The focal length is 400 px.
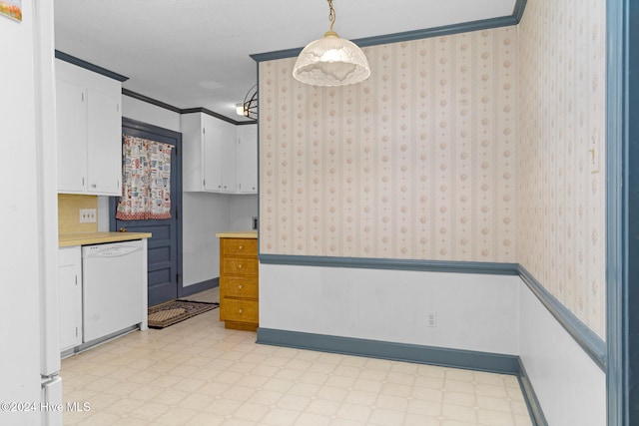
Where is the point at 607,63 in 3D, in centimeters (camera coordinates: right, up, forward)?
(79, 41, 108)

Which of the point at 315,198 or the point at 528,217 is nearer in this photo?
the point at 528,217

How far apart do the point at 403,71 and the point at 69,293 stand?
3.22 metres

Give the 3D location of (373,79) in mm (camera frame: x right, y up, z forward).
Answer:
(447, 1099, 3246)

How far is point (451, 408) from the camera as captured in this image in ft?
7.91

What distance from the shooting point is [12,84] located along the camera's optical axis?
0.82 m

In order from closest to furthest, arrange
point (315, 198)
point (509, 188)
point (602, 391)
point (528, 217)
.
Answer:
point (602, 391) < point (528, 217) < point (509, 188) < point (315, 198)

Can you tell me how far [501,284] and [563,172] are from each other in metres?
1.55

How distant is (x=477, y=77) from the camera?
2971 mm

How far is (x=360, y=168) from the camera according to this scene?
3.29 meters

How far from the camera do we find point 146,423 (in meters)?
2.23

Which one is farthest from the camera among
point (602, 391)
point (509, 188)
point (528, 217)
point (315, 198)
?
point (315, 198)

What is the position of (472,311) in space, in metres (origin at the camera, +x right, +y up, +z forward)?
(1.17, -0.75, 3.02)

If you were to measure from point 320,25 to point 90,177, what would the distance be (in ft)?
8.25

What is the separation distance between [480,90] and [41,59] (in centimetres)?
283

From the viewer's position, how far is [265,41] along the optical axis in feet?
10.7

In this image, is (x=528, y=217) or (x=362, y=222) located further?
(x=362, y=222)

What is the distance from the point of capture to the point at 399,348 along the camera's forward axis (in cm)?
317

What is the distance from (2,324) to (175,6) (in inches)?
99.3

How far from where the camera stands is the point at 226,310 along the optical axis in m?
3.96

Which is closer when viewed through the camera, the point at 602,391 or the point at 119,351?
the point at 602,391

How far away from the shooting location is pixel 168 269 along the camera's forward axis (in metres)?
5.22

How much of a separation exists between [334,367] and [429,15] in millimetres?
2703
